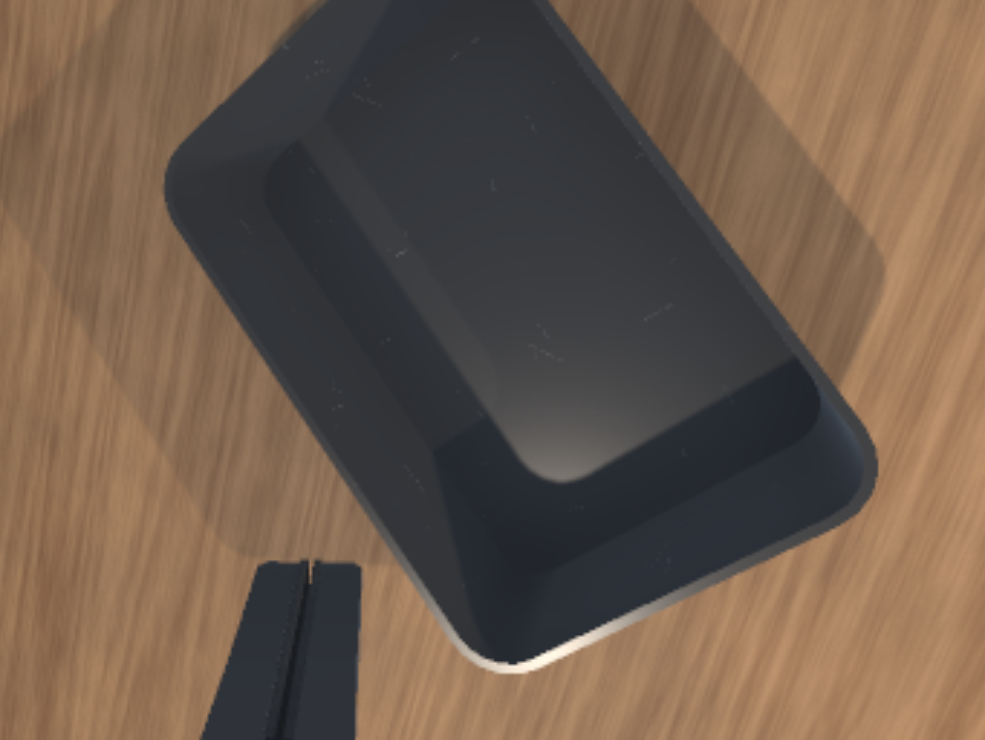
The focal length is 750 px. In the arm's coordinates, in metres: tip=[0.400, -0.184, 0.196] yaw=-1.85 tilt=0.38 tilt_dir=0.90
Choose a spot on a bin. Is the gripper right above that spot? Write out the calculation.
Bin: pixel (506, 307)
Where the gripper would land: (550, 321)
Gap right in the picture ~ -0.017 m
Gap up in the picture ~ 0.005 m
Picture right, in the arm's axes = (cos(yaw), sin(yaw)) = (cos(-1.85), sin(-1.85)) = (-0.276, -0.961)
Picture up, in the arm's axes = (-sin(yaw), cos(yaw)) = (0.961, -0.276)
Move = gap right * picture right + gap up * picture up = -0.017 * (-0.276, -0.961) + 0.005 * (0.961, -0.276) = (0.009, 0.015) m
Goal = tip + move = (0.400, -0.184) + (0.009, 0.015) = (0.409, -0.169) m
Distance to move = sqrt(0.009**2 + 0.015**2) = 0.017 m
Lined up (within 0.02 m)? 0.017 < 0.02, so yes
